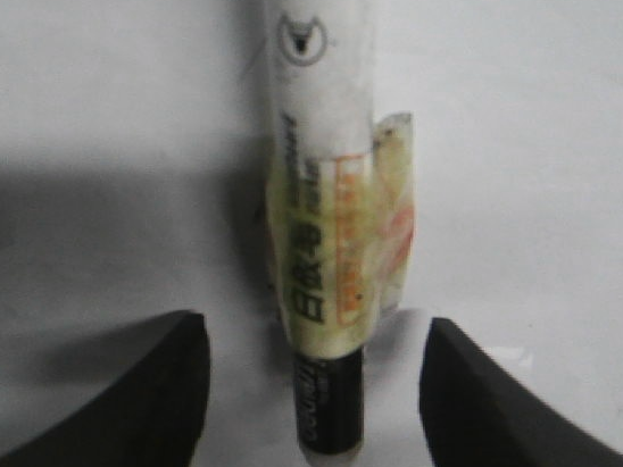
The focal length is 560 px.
### Is the point at x=109, y=64 less than 0.055 meters out from the lens? (Y/N)
N.

### The point at x=573, y=235 is how far from the camera (m)?
0.126 meters.

### how far away is the point at x=21, y=364 from the point at x=279, y=91
I need it in m.
0.092 meters.

### Estimate the real-world distance between the point at x=573, y=235 and the point at x=479, y=300. I need it in m.
0.026 meters.

### Estimate the true distance between the point at x=109, y=64 and the point at x=182, y=184. I need it in m.
0.025 meters.

### Give me the range from the camera to the point at x=479, y=300. I need it in m.
0.133 meters.

### Need to know if the point at x=182, y=184 is further from the camera than the point at x=279, y=91. (Y/N)
Y.

